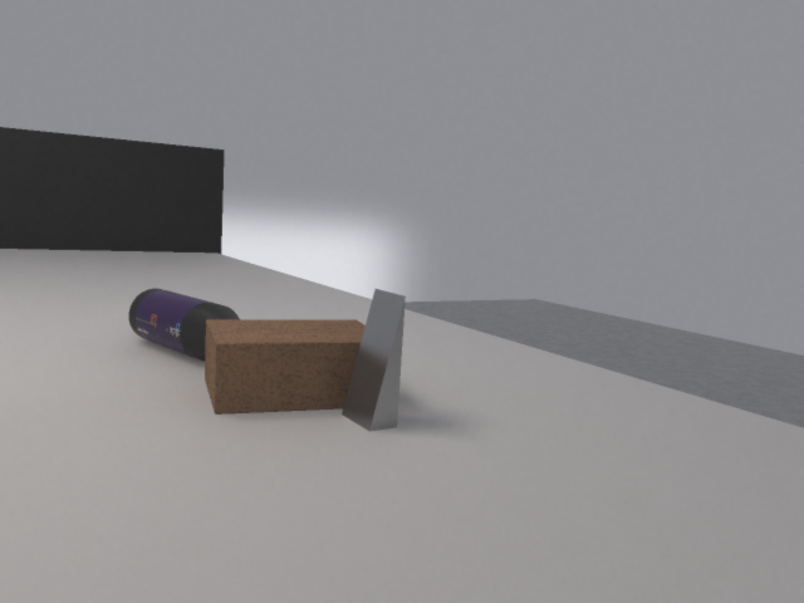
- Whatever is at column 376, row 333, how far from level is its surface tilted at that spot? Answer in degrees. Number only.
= 76
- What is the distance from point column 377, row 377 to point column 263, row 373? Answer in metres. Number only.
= 0.083
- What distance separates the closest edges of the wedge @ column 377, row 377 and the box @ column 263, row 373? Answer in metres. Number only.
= 0.008
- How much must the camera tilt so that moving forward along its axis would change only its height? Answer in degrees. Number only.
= 82
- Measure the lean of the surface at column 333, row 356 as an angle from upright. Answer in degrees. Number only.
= 0
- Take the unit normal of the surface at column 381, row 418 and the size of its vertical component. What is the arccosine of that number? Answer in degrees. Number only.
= 90
